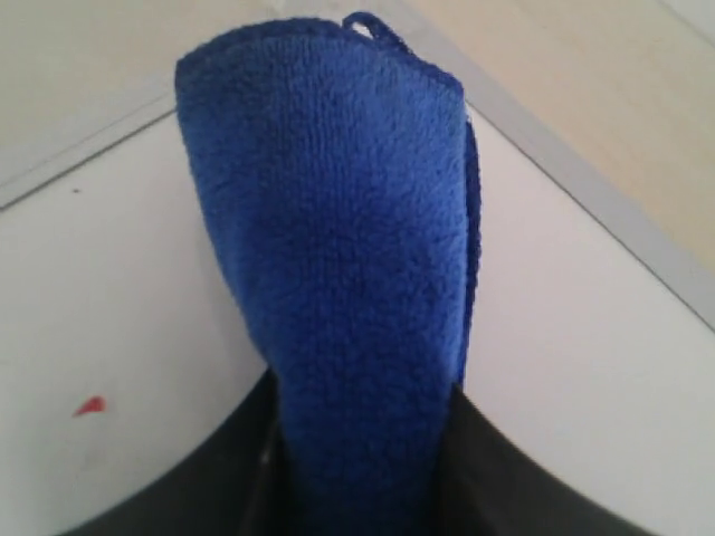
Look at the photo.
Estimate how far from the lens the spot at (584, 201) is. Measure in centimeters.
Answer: around 17.8 centimeters
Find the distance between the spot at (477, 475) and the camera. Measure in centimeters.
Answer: around 7.3 centimeters
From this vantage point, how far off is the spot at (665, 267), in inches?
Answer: around 6.8 inches
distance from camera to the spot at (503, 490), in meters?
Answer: around 0.069 meters
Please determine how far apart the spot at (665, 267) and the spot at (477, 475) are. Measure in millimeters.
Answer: around 130 millimeters
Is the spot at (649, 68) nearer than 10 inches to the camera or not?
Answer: yes
